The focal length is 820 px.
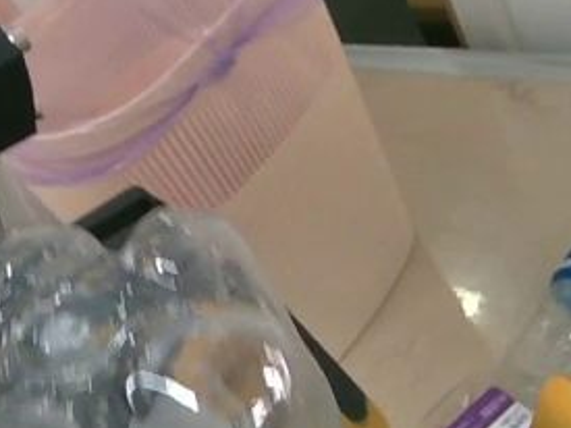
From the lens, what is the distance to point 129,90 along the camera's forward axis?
2.282ft

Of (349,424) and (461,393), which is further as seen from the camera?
(461,393)

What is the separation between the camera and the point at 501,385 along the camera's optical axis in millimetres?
563

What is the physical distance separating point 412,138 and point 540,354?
12.41 inches

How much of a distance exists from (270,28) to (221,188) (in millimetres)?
104

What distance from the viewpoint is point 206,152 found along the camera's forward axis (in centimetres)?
49.7

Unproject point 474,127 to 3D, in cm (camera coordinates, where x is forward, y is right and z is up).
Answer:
(78.9, 17.0, 8.1)

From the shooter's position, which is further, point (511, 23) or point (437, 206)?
point (511, 23)

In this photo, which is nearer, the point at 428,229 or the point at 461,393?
the point at 461,393

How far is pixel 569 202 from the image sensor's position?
2.247 ft

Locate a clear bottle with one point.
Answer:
(100, 426)

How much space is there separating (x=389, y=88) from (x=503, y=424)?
0.431 m

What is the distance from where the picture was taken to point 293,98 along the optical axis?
1.769ft

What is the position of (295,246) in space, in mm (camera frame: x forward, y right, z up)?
(580, 6, -21)

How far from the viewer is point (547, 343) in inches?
21.78

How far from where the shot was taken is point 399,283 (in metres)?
0.696

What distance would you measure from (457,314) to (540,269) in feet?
0.226

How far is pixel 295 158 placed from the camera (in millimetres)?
555
